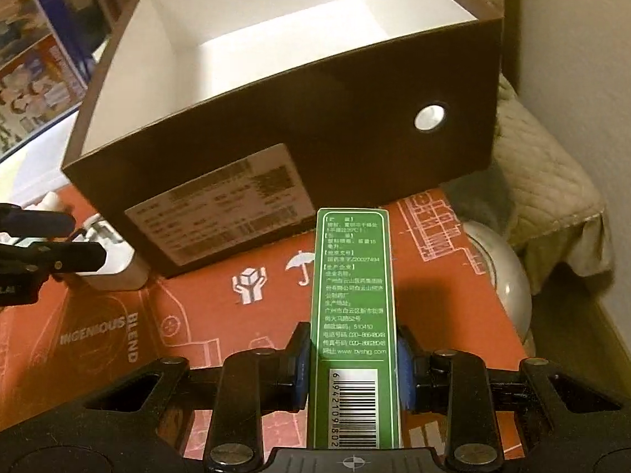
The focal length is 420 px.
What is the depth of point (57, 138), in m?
0.419
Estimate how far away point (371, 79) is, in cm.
19.5
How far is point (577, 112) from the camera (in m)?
0.736
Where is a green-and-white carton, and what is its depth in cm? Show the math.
Location: (354, 323)
Endpoints: (311, 328), (396, 328)
Size in the image = 396 - 311 = 85 px
Physical size ≈ 2.7 cm
Distance = focal length * physical size / size in the image = 420 * 2.7 / 85 = 13.3 cm
